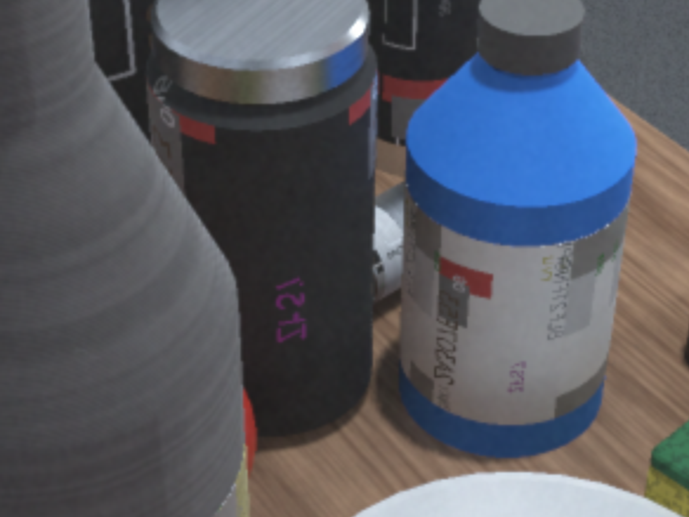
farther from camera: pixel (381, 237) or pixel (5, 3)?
Pixel (381, 237).
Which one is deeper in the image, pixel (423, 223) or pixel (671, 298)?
Pixel (671, 298).
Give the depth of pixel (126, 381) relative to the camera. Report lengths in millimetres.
284 mm.
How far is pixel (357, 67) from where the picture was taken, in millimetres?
474 mm.
